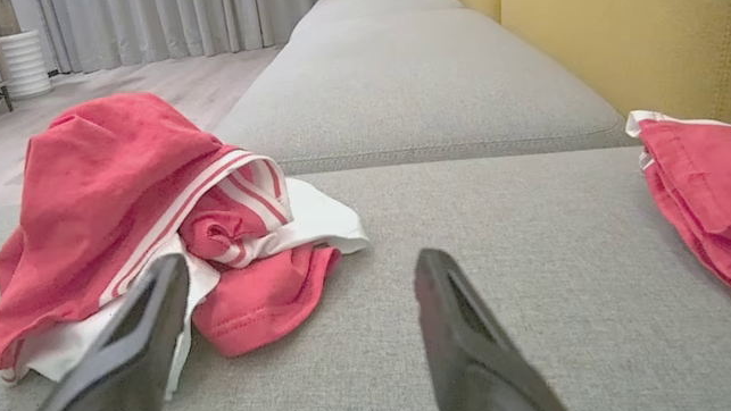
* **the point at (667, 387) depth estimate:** 24 cm.
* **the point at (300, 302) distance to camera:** 29 cm.
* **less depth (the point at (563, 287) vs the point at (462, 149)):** The point at (563, 287).
